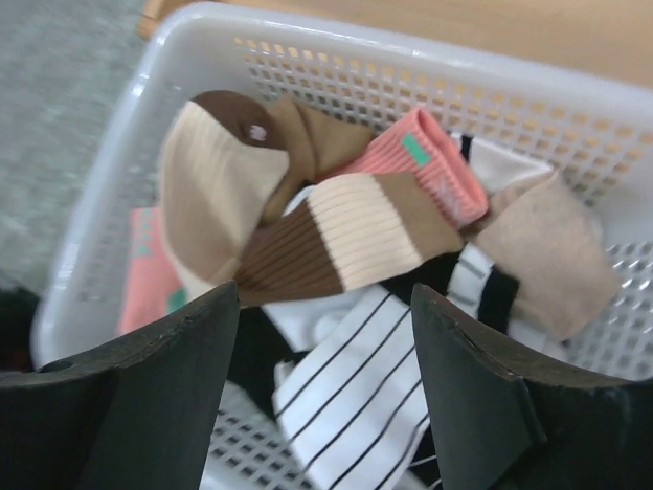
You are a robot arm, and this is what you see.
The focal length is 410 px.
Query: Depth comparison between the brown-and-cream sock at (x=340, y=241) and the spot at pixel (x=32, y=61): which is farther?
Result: the spot at pixel (x=32, y=61)
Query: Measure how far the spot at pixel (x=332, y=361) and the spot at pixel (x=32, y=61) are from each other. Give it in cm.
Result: 48.4 centimeters
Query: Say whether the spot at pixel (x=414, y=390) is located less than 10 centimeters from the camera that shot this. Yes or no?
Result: no
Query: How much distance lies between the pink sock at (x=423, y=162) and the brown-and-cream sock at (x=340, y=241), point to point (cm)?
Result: 7.4 centimeters
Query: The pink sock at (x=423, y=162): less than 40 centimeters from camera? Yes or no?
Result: yes
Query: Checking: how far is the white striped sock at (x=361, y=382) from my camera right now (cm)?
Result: 22.9 centimeters
